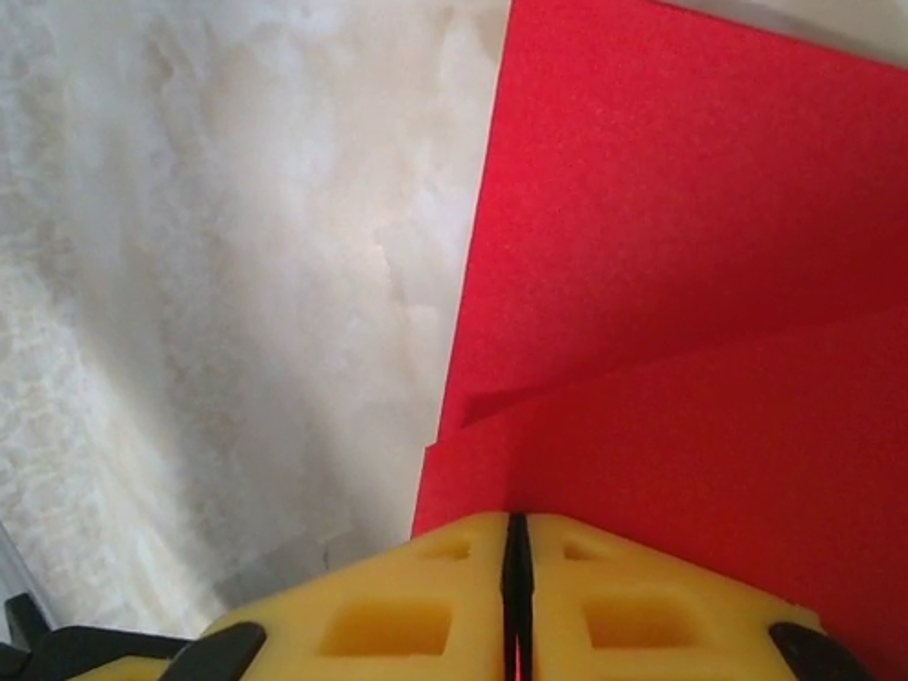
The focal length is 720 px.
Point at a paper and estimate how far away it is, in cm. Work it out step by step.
Position in the image: (780, 326)
Edge pixels: (741, 577), (877, 64)
Size in the image = √((877 − 741)² + (577 − 64)²) = 531 px
Real size ≈ 4.8 cm
Depth = focal length × real size ÷ size in the image = 720 × 4.8 ÷ 531 = 6.5 cm
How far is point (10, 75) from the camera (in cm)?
21.7
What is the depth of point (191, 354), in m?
0.162
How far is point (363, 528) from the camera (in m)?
0.125
